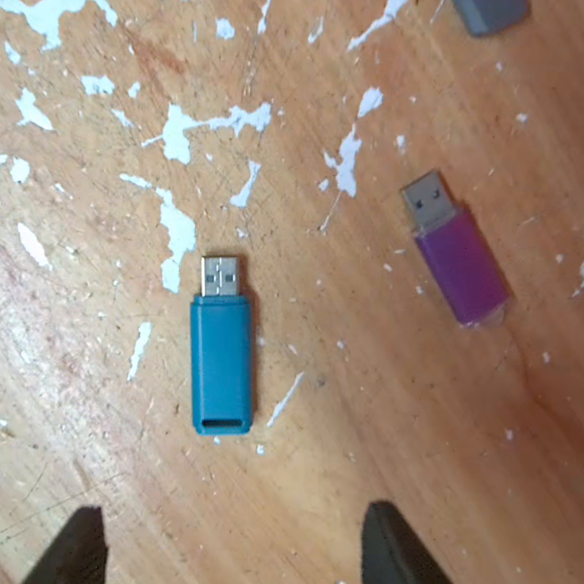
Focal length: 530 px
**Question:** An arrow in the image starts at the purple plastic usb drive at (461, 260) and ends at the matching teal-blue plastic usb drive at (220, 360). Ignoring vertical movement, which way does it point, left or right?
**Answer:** left

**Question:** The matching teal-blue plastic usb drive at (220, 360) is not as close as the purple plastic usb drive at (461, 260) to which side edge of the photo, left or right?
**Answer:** right

